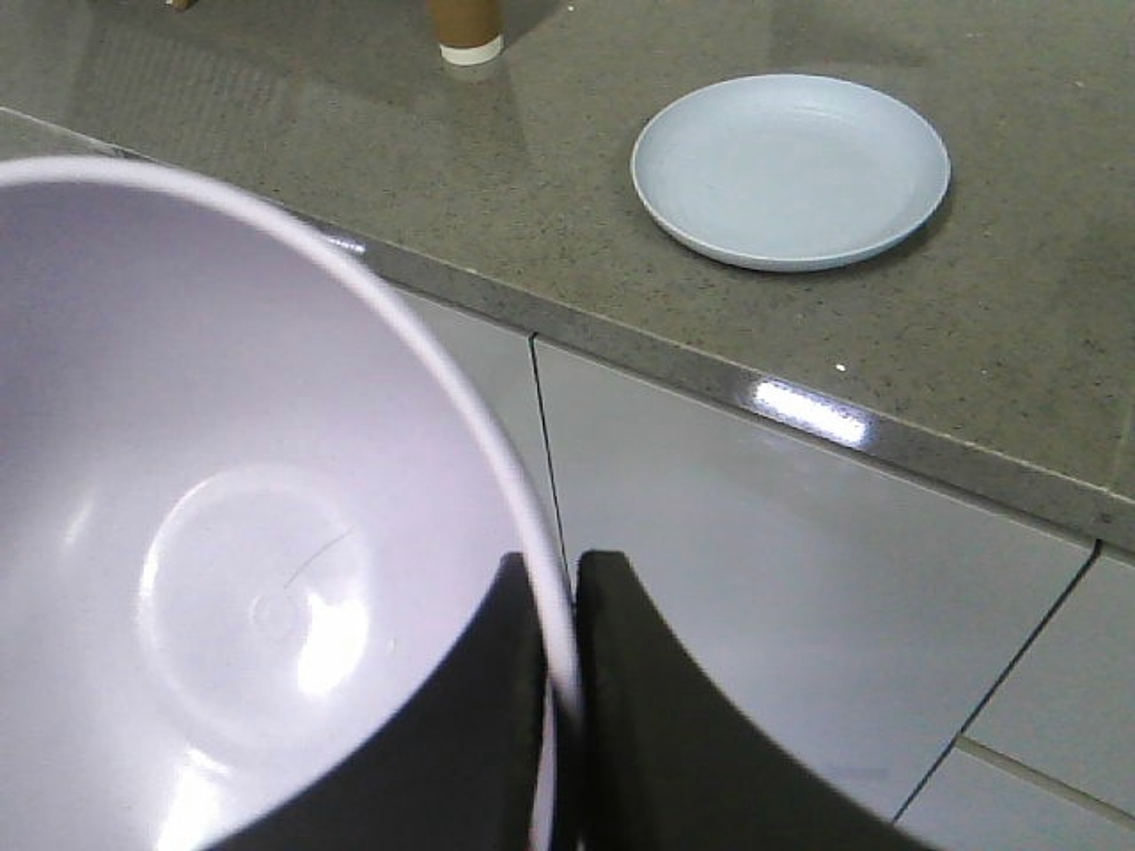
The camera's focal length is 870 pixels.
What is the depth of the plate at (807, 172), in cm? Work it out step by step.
Physical span ≈ 22.1 cm
Edges: (632, 172), (949, 172)
Span in pixels = 949 − 632 = 317 px
Distance from the camera = focal length × physical span / span in pixels = 870 × 22.1 / 317 = 60.7 cm
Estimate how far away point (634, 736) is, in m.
0.07
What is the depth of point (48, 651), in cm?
15.6
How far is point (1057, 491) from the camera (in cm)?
48.8
